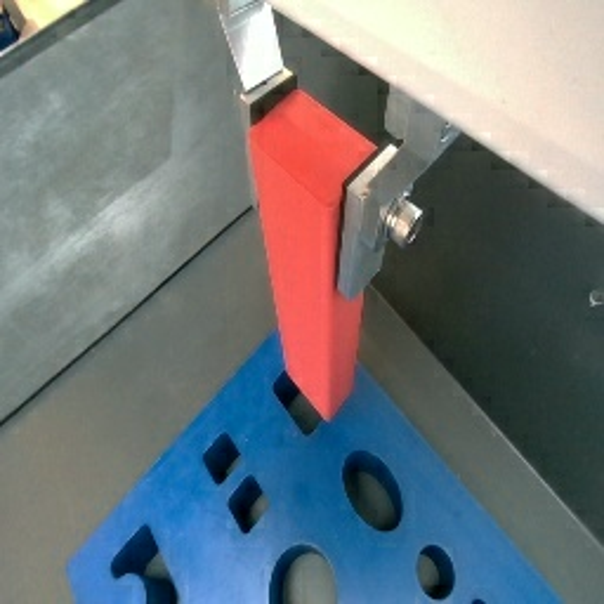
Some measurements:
Q: Could you work out the distance between the point at (187, 510) and the point at (69, 491)? In cm, please.
A: 14.6 cm
Q: For this photo, is the point at (371, 534) or the point at (69, 491) closer to the camera?
A: the point at (371, 534)
Q: What's the distance between the point at (46, 197) and the point at (329, 187)? In cm, please.
A: 36.3 cm
